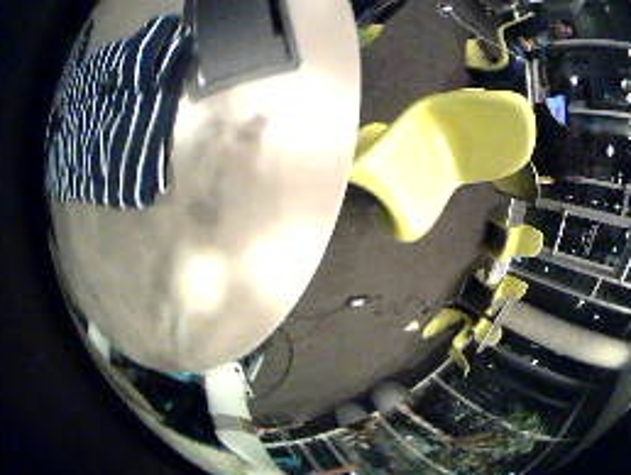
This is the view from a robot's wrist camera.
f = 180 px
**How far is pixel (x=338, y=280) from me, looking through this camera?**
131.0cm.

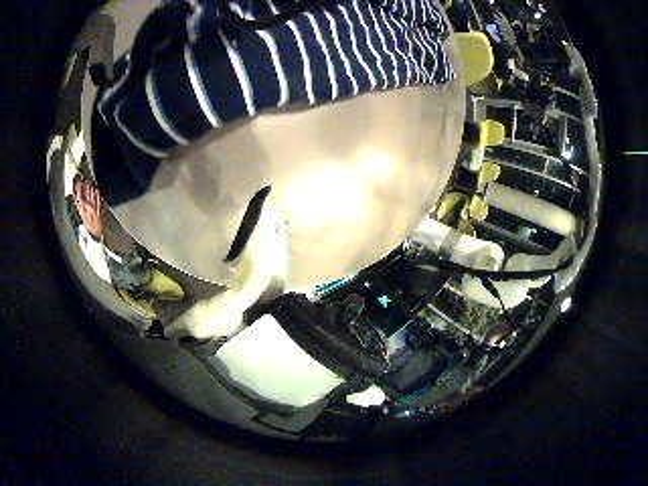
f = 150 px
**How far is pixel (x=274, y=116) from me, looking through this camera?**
14.8cm.

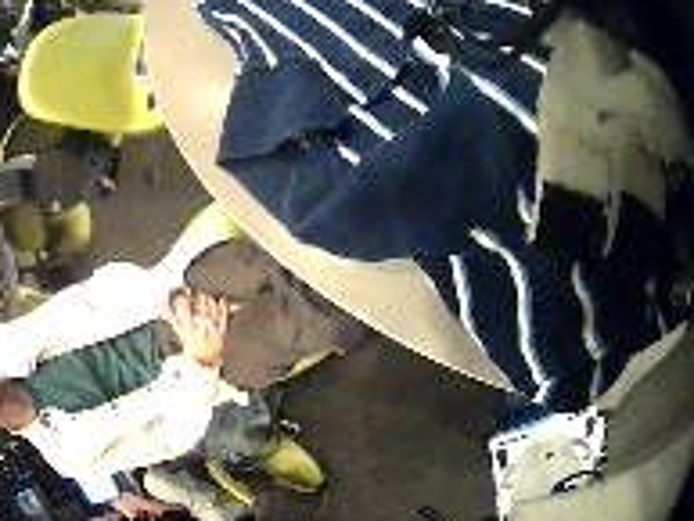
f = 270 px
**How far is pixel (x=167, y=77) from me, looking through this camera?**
24.2cm.

